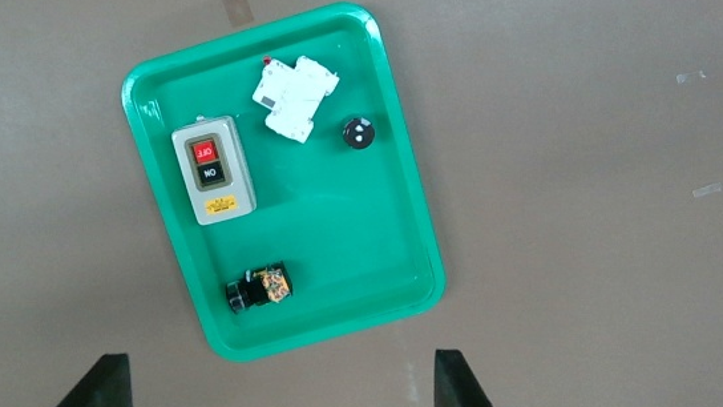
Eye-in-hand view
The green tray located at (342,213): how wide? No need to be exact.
261 mm
